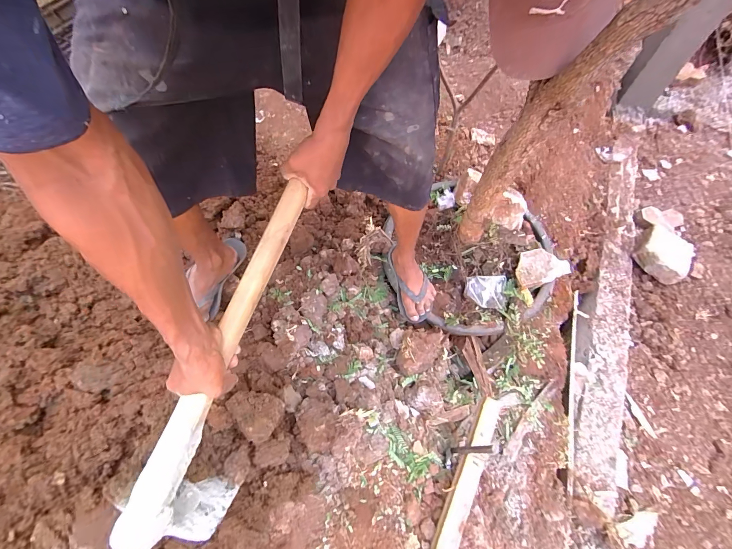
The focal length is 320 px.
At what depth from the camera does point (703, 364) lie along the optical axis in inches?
48.03

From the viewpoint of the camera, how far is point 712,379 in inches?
46.65

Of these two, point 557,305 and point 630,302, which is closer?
point 557,305

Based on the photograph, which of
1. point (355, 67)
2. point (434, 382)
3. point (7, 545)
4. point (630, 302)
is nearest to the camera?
point (355, 67)

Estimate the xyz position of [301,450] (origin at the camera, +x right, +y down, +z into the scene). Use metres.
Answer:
(-0.138, 0.381, 0.701)

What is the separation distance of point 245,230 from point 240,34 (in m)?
0.59

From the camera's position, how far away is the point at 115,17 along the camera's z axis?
352 mm

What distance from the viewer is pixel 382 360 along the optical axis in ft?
2.82

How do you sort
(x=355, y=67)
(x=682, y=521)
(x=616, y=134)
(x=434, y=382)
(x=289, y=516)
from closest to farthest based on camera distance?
(x=355, y=67)
(x=289, y=516)
(x=434, y=382)
(x=682, y=521)
(x=616, y=134)

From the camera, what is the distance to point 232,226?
0.90 m

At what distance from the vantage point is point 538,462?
965 millimetres

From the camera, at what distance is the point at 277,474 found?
25.18 inches

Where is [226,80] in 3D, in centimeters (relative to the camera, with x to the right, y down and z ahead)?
(-17.4, -24.3, 40.5)

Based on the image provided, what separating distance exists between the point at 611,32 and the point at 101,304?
1.05 metres

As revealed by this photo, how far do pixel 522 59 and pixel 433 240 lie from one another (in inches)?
22.49

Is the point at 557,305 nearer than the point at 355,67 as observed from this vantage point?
No

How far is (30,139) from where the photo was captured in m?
0.20

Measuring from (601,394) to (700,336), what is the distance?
1.626 ft

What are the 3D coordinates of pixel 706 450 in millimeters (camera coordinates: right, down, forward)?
(1158, 598, 1098)

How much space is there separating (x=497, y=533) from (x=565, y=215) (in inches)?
47.42

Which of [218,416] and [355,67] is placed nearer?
[355,67]

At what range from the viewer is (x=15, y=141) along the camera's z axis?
20.1 cm

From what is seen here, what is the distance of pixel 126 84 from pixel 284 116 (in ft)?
3.37
